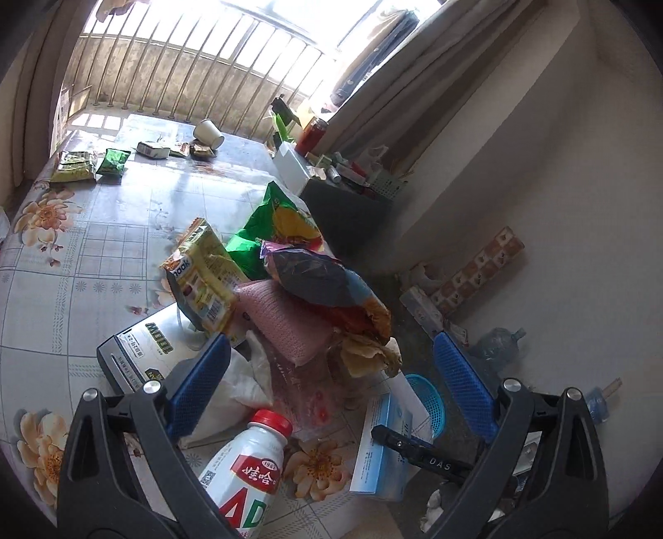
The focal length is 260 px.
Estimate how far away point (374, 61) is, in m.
1.284
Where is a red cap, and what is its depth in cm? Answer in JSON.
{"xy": [268, 418], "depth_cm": 19.6}
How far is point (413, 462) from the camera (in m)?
0.172
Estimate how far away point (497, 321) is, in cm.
143.9
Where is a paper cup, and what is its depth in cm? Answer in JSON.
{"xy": [206, 132], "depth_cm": 59.9}
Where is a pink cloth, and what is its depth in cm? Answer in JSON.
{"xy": [295, 332], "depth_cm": 26.1}
